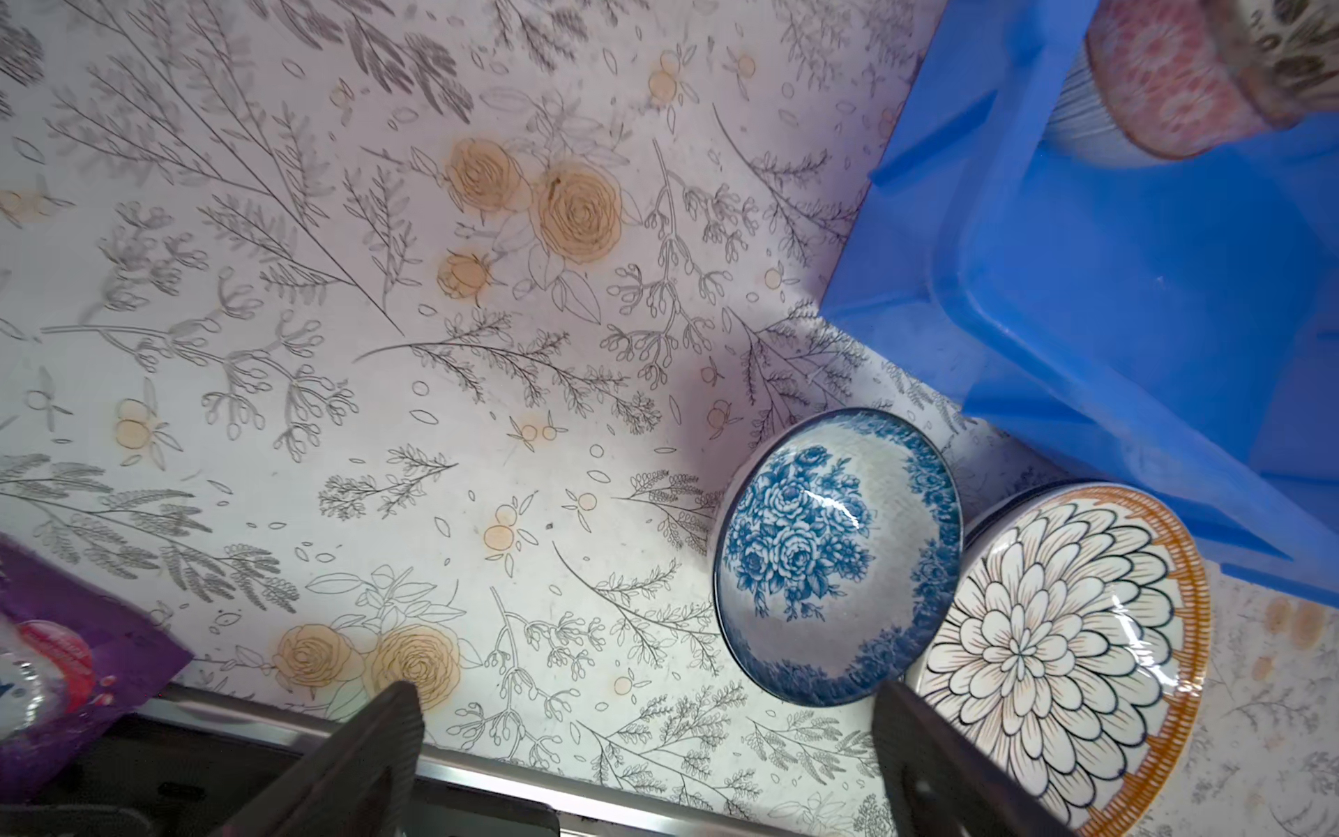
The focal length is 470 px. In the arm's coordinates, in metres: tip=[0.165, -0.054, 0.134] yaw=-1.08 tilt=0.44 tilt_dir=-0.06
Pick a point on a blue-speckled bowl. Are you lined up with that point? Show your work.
Blue-speckled bowl: at (839, 527)
Where the gripper would land: (577, 530)
Error right in the picture ≈ 0.131 m
Error up in the picture ≈ -0.003 m
Picture right, in the arm's axes = (cos(yaw), sin(yaw)) = (cos(-1.08), sin(-1.08)) = (0.471, -0.882)
Picture up, in the arm's axes = (-sin(yaw), cos(yaw)) = (0.882, 0.471)
Move = error right × picture right + error up × picture up = 0.131 × (0.471, -0.882) + (-0.003) × (0.882, 0.471) = (0.059, -0.117) m
New position = tip + move = (0.165, -0.054) + (0.059, -0.117) = (0.224, -0.171) m
Distance to move = √(0.059² + (-0.117)²) = 0.131 m
Lined up (within 0.02 m)? 0.131 ≥ 0.02, so no
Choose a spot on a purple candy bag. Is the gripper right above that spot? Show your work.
Purple candy bag: at (109, 655)
Where the gripper would land: (577, 530)
Error right in the picture ≈ -0.172 m
Error up in the picture ≈ -0.028 m
Picture right, in the arm's axes = (cos(yaw), sin(yaw)) = (cos(-1.08), sin(-1.08)) = (0.471, -0.882)
Picture up, in the arm's axes = (-sin(yaw), cos(yaw)) = (0.882, 0.471)
Move = error right × picture right + error up × picture up = -0.172 × (0.471, -0.882) + (-0.028) × (0.882, 0.471) = (-0.106, 0.139) m
New position = tip + move = (0.165, -0.054) + (-0.106, 0.139) = (0.059, 0.085) m
Distance to move = √((-0.106)² + 0.139²) = 0.175 m
Lined up (within 0.02 m)? 0.175 ≥ 0.02, so no
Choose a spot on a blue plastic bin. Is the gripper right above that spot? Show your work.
Blue plastic bin: at (1118, 309)
Where the gripper would land: (577, 530)
Error right in the picture ≈ 0.320 m
Error up in the picture ≈ 0.107 m
Picture right, in the arm's axes = (cos(yaw), sin(yaw)) = (cos(-1.08), sin(-1.08)) = (0.471, -0.882)
Picture up, in the arm's axes = (-sin(yaw), cos(yaw)) = (0.882, 0.471)
Move = error right × picture right + error up × picture up = 0.320 × (0.471, -0.882) + 0.107 × (0.882, 0.471) = (0.245, -0.232) m
New position = tip + move = (0.165, -0.054) + (0.245, -0.232) = (0.410, -0.286) m
Distance to move = √(0.245² + (-0.232)²) = 0.337 m
Lined up (within 0.02 m)? 0.337 ≥ 0.02, so no
